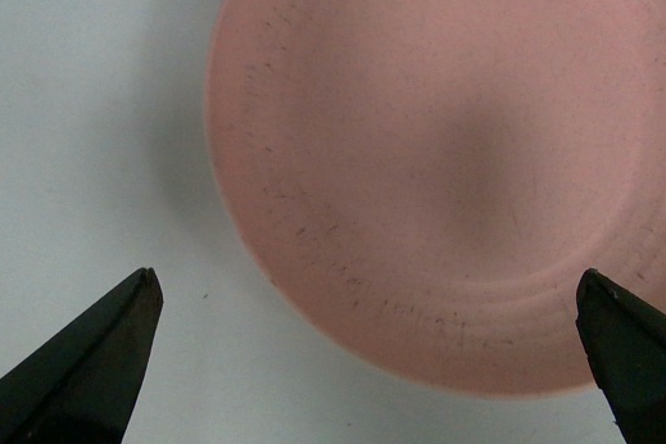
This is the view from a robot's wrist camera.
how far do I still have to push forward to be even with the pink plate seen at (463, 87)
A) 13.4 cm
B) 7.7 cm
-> A
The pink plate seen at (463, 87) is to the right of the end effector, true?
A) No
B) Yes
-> B
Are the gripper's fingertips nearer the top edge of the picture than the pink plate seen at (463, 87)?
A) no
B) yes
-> A
